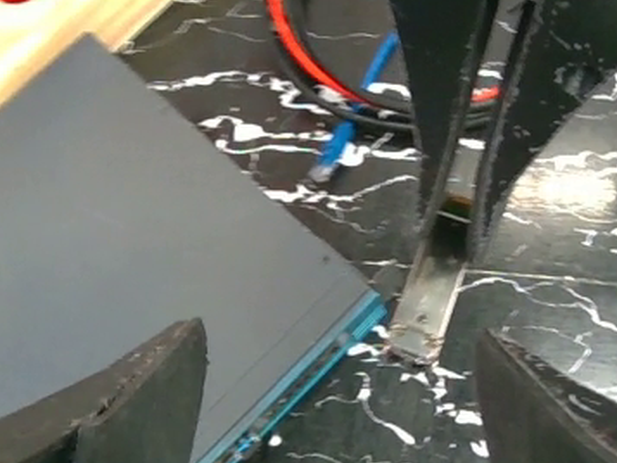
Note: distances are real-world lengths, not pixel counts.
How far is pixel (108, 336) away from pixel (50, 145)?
Approximately 5.6 inches.
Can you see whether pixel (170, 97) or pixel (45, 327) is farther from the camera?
Pixel (170, 97) lies farther out.
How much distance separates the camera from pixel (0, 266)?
That's 16.7 inches.
